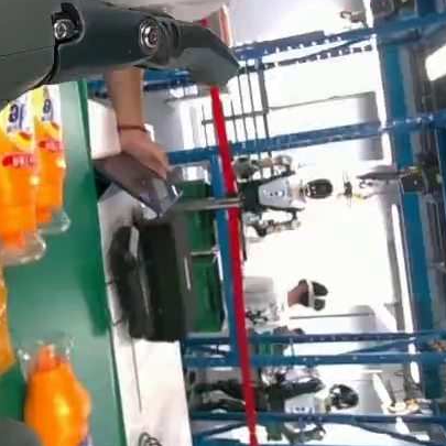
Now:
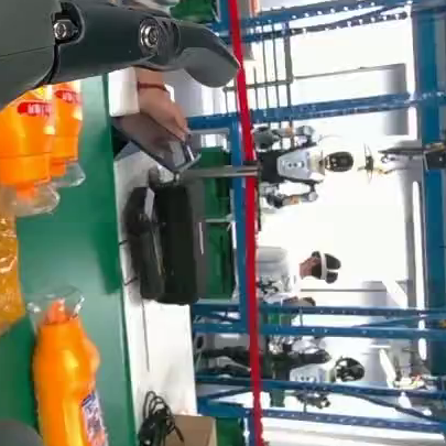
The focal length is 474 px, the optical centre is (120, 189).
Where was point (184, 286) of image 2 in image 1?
[173, 322]
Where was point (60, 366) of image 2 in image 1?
[51, 413]
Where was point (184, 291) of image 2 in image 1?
[173, 327]
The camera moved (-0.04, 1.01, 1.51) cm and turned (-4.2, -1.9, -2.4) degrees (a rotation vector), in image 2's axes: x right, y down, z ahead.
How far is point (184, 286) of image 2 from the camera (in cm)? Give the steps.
Same point in image 1: (173, 322)
Lens distortion: small
Without the rotation = (173, 322) rotated by (4.2, 1.9, 2.4) degrees = (183, 288)
Parallax in y = 288 - 286 = 2 px, too small to triangulate
Depth: about 94.3 cm
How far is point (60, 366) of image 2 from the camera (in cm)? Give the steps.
Same point in image 1: (51, 413)
Lens distortion: small
Without the rotation = (51, 413) rotated by (4.2, 1.9, 2.4) degrees = (61, 368)
Parallax in y = 368 - 366 = 2 px, too small to triangulate
Depth: about 49.2 cm
